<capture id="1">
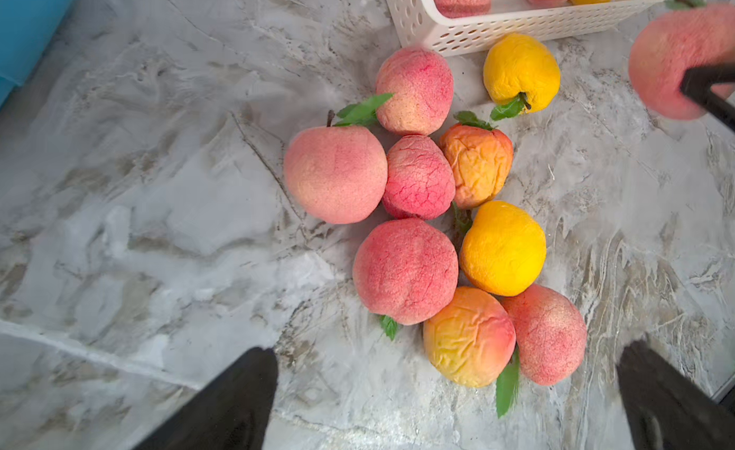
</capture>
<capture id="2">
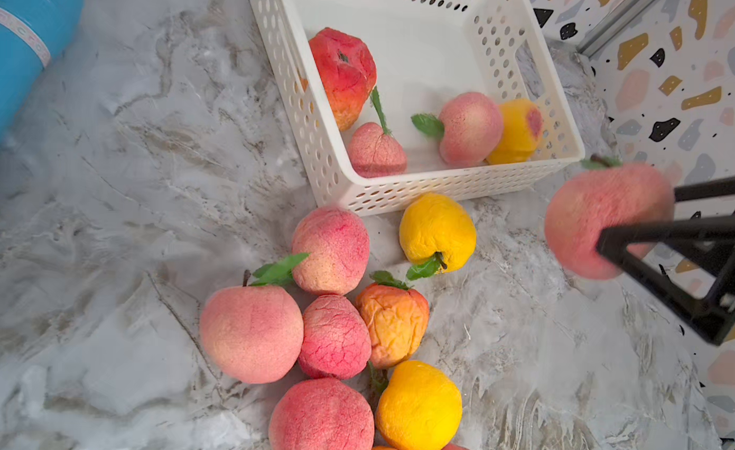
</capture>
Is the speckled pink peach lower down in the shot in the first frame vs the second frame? No.
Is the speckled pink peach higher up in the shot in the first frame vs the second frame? Yes.
